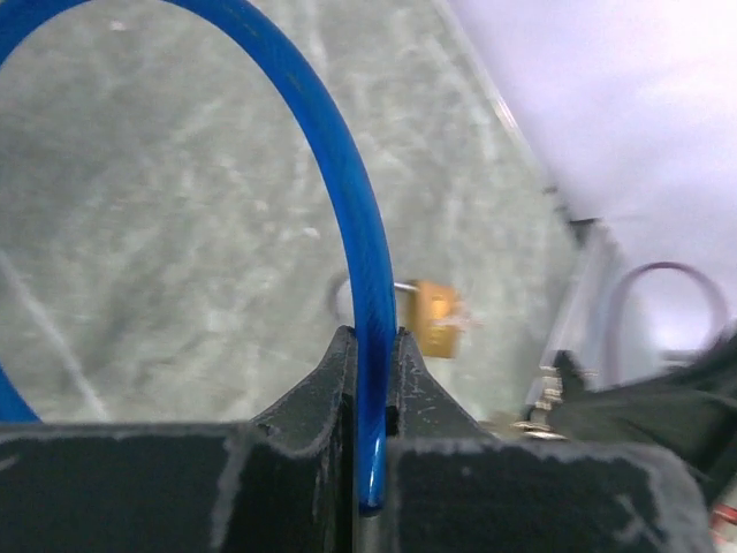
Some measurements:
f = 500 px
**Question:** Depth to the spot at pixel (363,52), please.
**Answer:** 38.2cm

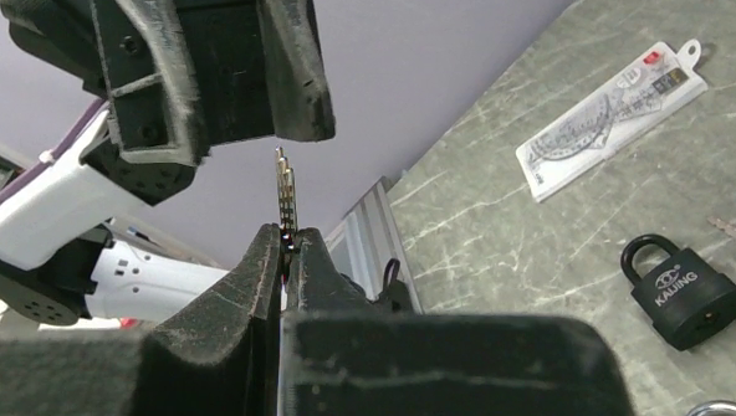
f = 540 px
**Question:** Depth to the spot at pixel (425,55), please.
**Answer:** 70.2cm

